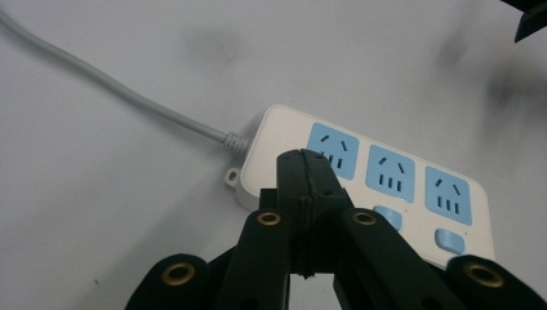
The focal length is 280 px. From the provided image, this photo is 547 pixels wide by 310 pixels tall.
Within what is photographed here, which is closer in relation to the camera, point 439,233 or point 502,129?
point 439,233

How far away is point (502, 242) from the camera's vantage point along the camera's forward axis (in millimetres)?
215

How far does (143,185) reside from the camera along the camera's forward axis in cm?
17.9

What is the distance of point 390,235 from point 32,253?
0.18 meters

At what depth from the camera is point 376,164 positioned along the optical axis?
187mm

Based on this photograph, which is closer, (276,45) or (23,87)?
(23,87)

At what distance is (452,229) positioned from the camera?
0.17m

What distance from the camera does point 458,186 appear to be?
0.19 m

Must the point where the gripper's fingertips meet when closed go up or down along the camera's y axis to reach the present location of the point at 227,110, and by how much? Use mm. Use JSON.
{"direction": "up", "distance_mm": 43}

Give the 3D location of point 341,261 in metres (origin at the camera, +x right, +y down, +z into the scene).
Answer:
(0.018, 0.028, 0.075)

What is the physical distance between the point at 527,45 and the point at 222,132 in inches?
16.73

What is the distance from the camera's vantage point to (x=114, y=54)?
0.22 metres

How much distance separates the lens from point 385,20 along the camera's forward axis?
32.4 centimetres

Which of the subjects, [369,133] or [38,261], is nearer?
[38,261]

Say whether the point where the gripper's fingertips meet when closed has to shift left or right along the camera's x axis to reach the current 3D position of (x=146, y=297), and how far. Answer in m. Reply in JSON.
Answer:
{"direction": "left", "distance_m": 0.033}

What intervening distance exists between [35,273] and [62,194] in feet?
0.14

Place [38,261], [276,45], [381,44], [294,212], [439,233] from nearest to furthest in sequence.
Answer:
[294,212] < [38,261] < [439,233] < [276,45] < [381,44]

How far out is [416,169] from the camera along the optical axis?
0.19m

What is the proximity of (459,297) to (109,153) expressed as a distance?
0.20 m

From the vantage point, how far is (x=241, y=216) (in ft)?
0.60

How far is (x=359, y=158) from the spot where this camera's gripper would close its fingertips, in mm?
87

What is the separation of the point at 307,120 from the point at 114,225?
0.451 ft

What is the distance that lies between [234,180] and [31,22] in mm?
206

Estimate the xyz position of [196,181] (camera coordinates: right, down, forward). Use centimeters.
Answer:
(-5.1, 1.7, 18.7)

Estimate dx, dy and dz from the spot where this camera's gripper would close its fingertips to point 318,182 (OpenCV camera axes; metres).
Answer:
(0.004, 0.001, -0.026)

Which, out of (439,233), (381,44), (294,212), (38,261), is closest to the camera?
(294,212)

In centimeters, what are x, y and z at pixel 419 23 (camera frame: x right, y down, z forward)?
(17.7, -15.9, 33.6)
